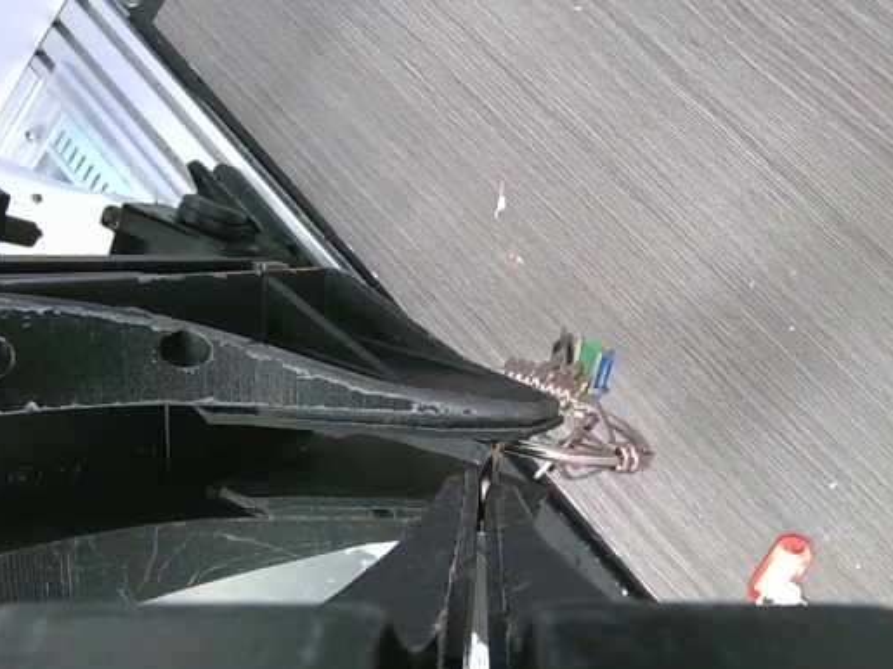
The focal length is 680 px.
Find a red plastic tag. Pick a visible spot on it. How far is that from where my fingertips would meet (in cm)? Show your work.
Where the fingertips would meet: pixel (480, 497), depth ≈ 14.9 cm
Red plastic tag: pixel (789, 558), depth ≈ 40.6 cm
Forward = object depth - fingertip depth = 40.6 - 14.9 = 25.7 cm
Right of the fingertips ≈ 18.1 cm
Down from the fingertips ≈ 6.8 cm
Distance = √(forward² + right² + down²) = √(25.7² + 18.1² + 6.8²) = 32.2 cm
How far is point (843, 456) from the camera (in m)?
0.394
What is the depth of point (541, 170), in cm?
43.8
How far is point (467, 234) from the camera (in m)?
0.458
